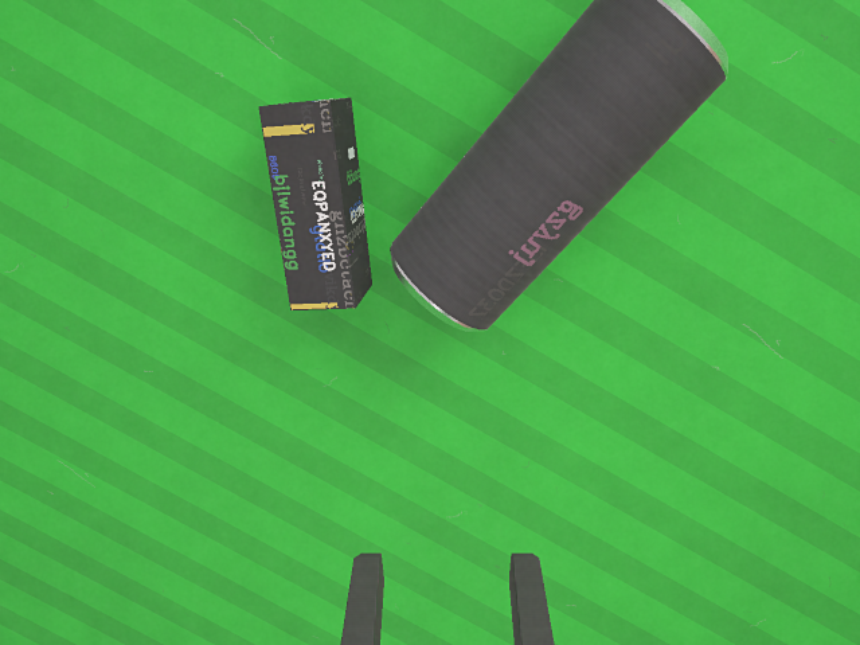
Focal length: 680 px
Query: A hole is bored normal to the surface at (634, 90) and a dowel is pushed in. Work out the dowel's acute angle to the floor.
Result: 85°.
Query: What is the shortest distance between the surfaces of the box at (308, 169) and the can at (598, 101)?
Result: 1.6 centimetres.
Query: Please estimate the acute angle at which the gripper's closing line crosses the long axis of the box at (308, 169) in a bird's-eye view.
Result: 86°.
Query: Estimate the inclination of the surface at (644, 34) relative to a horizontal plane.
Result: 17°.
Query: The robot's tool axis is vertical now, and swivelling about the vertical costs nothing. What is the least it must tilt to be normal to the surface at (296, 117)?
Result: 0°.
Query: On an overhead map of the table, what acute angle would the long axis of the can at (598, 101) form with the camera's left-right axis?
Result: 50°.
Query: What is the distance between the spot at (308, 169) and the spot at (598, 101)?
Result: 11.0 centimetres.
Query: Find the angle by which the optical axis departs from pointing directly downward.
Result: 22°.
